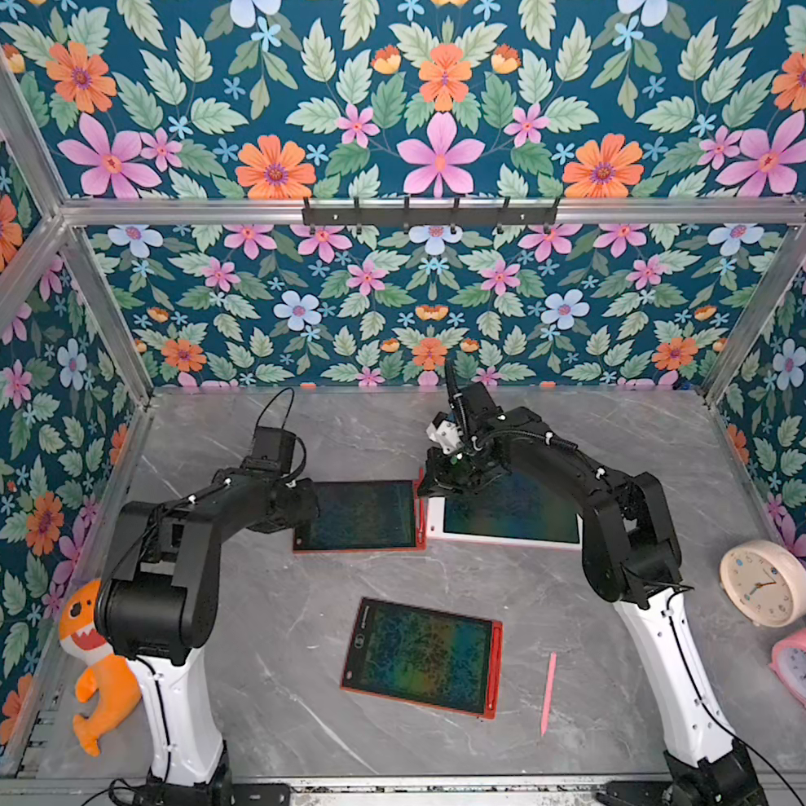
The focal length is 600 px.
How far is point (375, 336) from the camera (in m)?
1.169
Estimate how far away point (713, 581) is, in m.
0.959
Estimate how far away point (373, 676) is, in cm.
86.4
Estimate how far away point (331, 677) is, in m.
0.870
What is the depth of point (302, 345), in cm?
118.2
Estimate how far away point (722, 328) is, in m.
1.154
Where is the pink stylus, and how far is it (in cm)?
(548, 698), 84.5 cm
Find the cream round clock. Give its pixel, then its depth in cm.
(768, 583), 87.1 cm
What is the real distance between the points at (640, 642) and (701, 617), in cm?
31.7
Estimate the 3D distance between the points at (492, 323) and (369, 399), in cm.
28.8
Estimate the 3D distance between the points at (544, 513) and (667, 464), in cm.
27.9
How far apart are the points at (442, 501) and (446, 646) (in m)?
0.257
